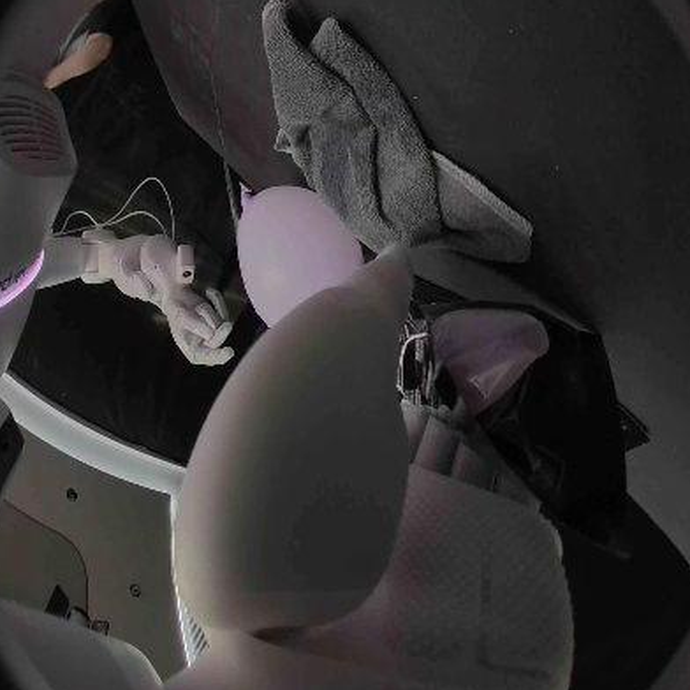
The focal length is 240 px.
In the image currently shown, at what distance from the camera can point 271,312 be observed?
0.279 meters

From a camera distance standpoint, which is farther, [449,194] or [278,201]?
[278,201]

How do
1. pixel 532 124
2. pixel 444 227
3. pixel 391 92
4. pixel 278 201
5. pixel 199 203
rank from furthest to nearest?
pixel 199 203 > pixel 278 201 > pixel 444 227 > pixel 391 92 > pixel 532 124

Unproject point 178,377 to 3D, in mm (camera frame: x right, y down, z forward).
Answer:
(-1075, 164, 1331)

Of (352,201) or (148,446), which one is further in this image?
(148,446)

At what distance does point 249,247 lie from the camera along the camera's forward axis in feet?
0.855

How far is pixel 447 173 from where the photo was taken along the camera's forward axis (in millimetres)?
107

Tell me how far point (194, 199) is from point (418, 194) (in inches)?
48.82

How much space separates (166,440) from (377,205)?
77.16 inches

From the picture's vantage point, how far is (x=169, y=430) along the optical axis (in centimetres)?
141.4

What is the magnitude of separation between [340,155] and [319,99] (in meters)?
0.038

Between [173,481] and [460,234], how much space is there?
6.722 ft

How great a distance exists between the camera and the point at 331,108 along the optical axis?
0.363ft

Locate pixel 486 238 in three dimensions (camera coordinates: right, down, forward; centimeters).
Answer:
(7.9, -4.9, 11.6)

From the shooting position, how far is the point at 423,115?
0.096 metres

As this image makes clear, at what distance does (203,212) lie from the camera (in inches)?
39.49

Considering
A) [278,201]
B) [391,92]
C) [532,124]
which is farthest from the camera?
[278,201]

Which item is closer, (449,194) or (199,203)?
(449,194)

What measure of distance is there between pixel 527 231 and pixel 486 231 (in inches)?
0.89

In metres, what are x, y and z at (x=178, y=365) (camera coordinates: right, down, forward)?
(-1.051, 0.099, 1.306)

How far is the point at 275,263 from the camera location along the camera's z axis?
0.256 metres

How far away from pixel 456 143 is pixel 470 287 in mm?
127

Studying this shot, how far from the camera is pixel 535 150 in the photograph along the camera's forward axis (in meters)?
0.066
